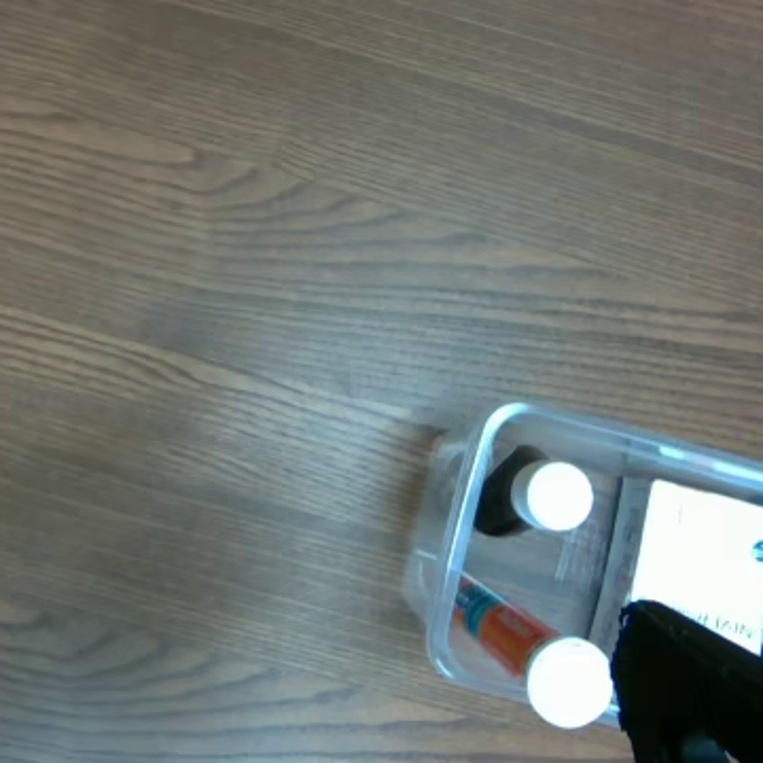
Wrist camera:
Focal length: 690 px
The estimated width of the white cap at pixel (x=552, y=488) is three centimetres.
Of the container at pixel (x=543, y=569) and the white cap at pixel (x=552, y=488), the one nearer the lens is the white cap.
